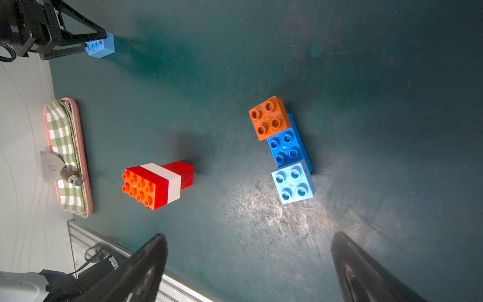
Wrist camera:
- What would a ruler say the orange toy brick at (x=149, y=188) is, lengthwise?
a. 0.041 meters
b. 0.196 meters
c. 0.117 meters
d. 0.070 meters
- d. 0.070 meters
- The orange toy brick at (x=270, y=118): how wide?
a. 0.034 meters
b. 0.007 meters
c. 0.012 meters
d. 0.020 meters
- a. 0.034 meters
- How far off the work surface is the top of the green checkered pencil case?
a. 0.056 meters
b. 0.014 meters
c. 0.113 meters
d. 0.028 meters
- d. 0.028 meters
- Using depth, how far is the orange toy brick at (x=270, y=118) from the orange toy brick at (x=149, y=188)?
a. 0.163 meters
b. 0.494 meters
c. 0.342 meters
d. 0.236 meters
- a. 0.163 meters
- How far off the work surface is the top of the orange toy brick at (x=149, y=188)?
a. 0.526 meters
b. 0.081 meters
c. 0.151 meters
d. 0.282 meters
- b. 0.081 meters
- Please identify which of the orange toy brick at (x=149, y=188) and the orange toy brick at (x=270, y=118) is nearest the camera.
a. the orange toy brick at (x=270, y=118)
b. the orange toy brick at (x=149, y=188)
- a. the orange toy brick at (x=270, y=118)
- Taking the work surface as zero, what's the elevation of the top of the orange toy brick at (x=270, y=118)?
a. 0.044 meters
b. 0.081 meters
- a. 0.044 meters
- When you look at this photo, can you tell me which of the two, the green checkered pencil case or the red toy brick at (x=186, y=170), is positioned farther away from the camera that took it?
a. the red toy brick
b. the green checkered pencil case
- b. the green checkered pencil case
